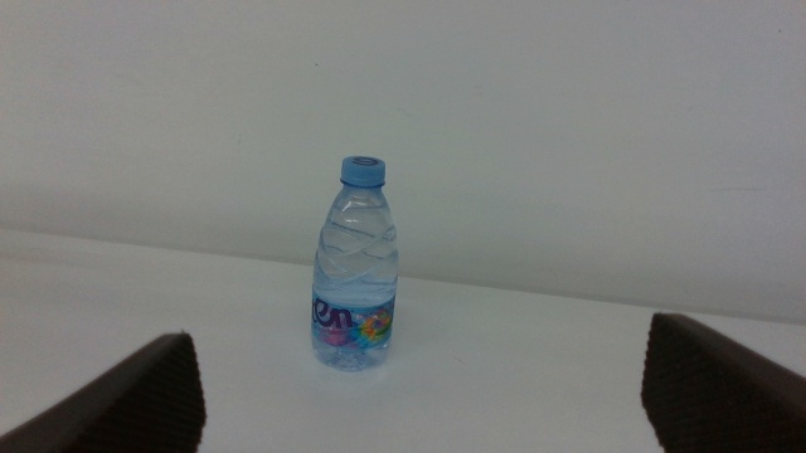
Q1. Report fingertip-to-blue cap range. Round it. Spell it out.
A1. twenty-nine centimetres

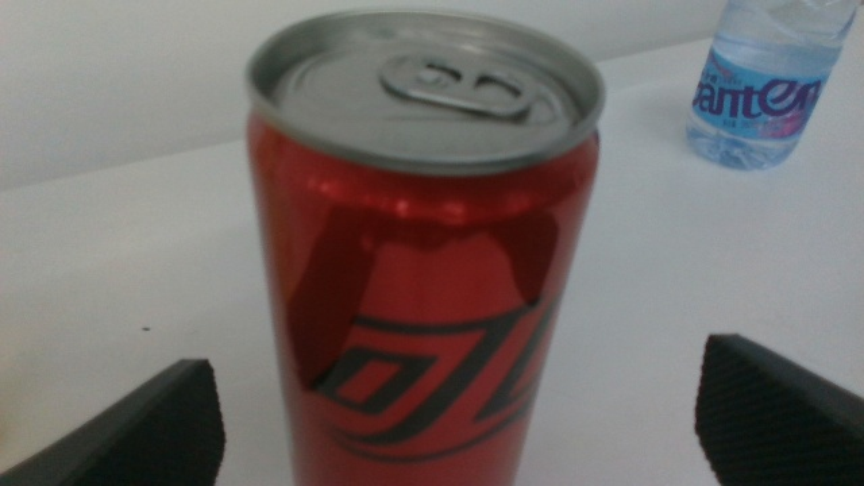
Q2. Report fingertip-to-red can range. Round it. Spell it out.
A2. seven centimetres

